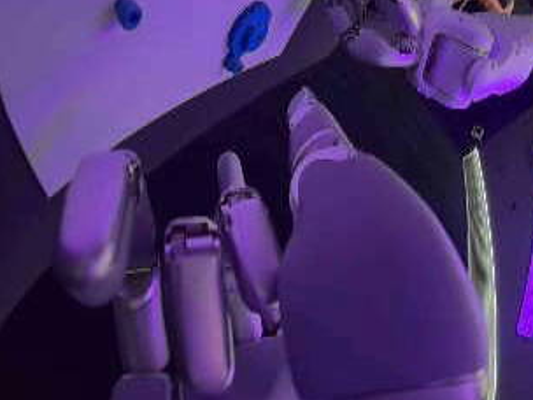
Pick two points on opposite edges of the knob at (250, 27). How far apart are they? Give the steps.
Real size ≈ 7.7 cm
Endpoints: (225, 67), (265, 6)
Size in the image = √((265 − 225)² + (67 − 6)²) = 73 px
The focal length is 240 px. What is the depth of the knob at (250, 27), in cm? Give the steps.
Distance from the camera = focal length × real size ÷ size in the image = 240 × 7.7 ÷ 73 = 25.3 cm
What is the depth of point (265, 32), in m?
0.256
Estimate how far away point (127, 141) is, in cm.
20.9
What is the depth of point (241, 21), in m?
0.220
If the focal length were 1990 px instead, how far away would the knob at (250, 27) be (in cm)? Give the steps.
Distance from the camera = focal length × real size ÷ size in the image = 1990 × 7.7 ÷ 73 = 209.9 cm
